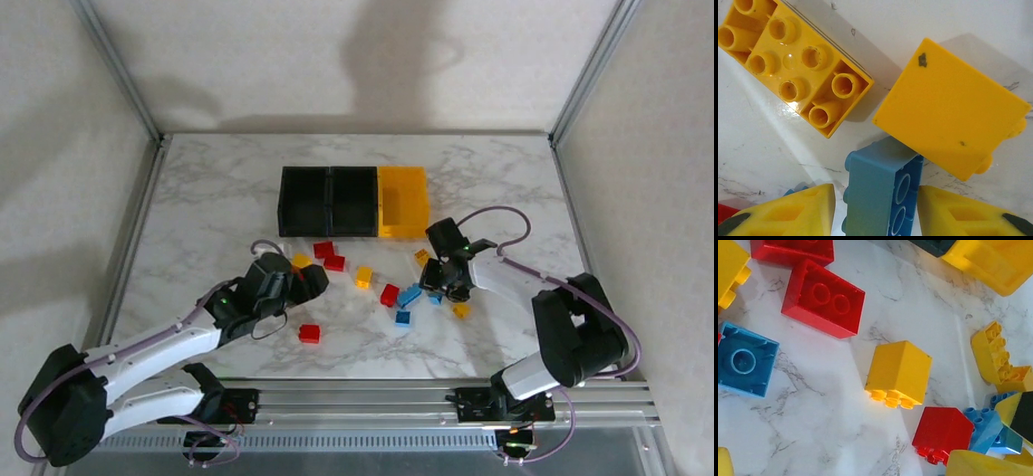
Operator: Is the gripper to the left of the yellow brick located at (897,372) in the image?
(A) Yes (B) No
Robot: (A)
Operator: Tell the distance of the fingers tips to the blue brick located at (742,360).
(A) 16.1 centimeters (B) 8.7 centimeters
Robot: (B)
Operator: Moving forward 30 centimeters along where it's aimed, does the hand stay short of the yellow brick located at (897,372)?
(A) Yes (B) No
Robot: (B)
